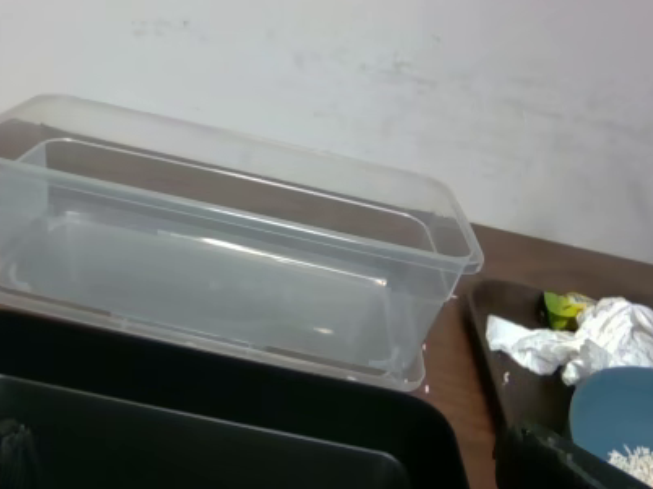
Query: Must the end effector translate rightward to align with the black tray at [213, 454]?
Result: No
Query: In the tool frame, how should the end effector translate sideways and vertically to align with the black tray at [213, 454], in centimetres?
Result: It's 2.7 centimetres left and 14.2 centimetres down.
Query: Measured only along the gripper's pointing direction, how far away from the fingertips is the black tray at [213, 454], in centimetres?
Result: It's 13.6 centimetres.
